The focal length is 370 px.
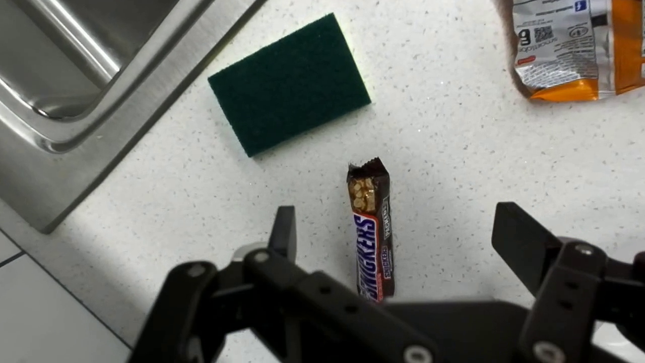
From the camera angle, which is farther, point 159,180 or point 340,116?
point 159,180

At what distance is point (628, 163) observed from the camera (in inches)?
10.78

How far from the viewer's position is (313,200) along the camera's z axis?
12.73 inches

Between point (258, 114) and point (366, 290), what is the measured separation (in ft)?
0.575

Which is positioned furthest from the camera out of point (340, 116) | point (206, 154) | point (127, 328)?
point (127, 328)

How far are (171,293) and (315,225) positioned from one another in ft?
0.764

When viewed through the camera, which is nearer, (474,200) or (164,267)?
(474,200)

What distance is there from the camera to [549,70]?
0.828ft

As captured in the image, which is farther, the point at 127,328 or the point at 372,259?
the point at 127,328

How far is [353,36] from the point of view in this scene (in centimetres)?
28.0

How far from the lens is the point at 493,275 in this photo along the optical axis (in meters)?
0.315

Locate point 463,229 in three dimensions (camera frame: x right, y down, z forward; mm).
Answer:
(116, 39, 308)

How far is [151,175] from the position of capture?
1.120ft

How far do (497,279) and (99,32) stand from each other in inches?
15.71

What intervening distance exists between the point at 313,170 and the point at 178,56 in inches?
5.74

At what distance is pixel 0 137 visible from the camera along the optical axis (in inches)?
13.91

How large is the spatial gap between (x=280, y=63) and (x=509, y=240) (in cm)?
20.2

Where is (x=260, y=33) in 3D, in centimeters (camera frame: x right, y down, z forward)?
(-5.1, -11.7, 29.0)

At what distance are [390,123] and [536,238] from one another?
7.07 inches

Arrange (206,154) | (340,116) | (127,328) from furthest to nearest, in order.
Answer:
(127,328) > (206,154) > (340,116)

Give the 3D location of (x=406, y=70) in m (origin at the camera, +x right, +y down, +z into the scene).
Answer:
(0.062, -0.085, 0.281)

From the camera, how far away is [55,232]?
1.239 feet

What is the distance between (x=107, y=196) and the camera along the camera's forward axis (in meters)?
0.356
